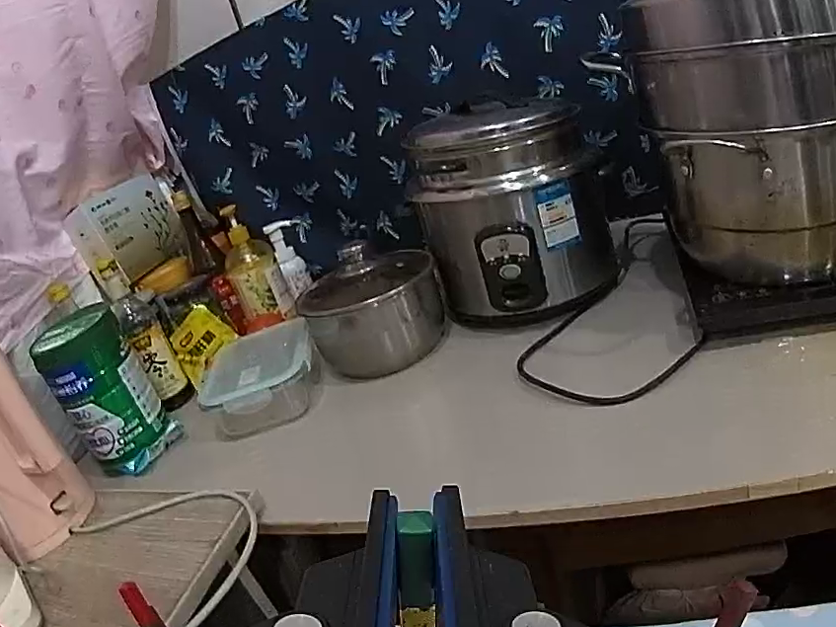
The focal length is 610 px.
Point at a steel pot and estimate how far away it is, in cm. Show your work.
Position in the image: (377, 317)
Endpoints: (313, 339), (435, 274)
Apparent size = √((435 − 313)² + (339 − 274)²) = 138 px
Real size ≈ 17.5 cm
Depth = focal length × real size / apparent size = 610 × 17.5 / 138 = 77.4 cm
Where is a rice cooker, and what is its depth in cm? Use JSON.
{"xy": [503, 188], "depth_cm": 67.8}
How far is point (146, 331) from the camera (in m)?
0.848
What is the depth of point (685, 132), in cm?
54.1
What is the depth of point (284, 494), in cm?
61.0
